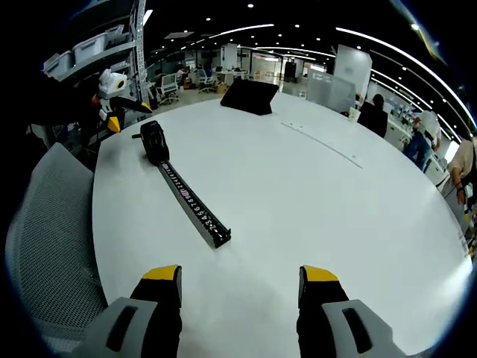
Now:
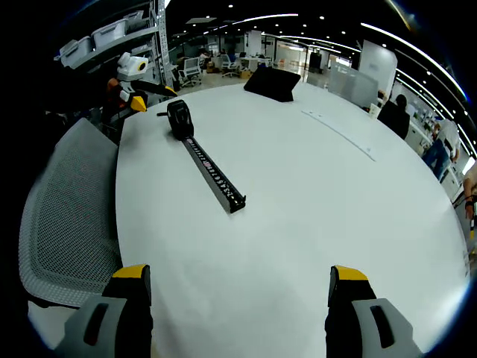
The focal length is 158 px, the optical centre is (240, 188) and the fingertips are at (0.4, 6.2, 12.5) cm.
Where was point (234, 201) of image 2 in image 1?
[218, 235]
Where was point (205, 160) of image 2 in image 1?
[182, 188]
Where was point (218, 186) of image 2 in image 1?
[198, 218]
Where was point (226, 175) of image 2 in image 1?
[206, 205]
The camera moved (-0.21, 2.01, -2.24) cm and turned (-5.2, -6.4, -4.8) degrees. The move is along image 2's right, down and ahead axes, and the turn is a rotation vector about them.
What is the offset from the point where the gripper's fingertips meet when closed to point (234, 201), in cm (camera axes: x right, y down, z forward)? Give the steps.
Same point in image 1: (218, 235)
Lens distortion: too large to triangulate
Depth by eye ~ 21.6 cm
Right of the camera = (x - centre x) * depth / focal length = (234 - 240) * 21.6 / 158 = -0.8 cm
Down from the camera = (y - centre y) * depth / focal length = (201 - 188) * 21.6 / 158 = 1.8 cm
From the fingertips = (right, down, depth) - fingertips = (-0.8, 1.8, 21.6) - (0.4, 6.2, 12.5) = (-1.2, -4.4, 9.1) cm
Between the fingers? no
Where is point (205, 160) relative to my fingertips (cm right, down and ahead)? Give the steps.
Same point in image 1: (182, 188)
Lens distortion: small
Corrected for the turn = (182, 188) rotated by (5.2, 6.4, 4.8) degrees = (202, 170)
Parallax in y = 170 - 160 = 10 px
Pixels from centre = 170 - 188 = -18 px
Depth = (focal length * move down - pixels from centre * move ahead) / parallax = (158 * 2.01 - (-18) * (-2.24)) / 10 = (317.58 - 40.32) / 10 = 277.26 / 10 = 27.7 cm
Right of the camera ~ -6.3 cm
Down from the camera ~ -5.1 cm
From the fingertips = (right, down, depth) - fingertips = (-6.3, -5.1, 27.7) - (0.4, 6.2, 12.5) = (-6.7, -11.3, 15.2) cm
Between the fingers? no
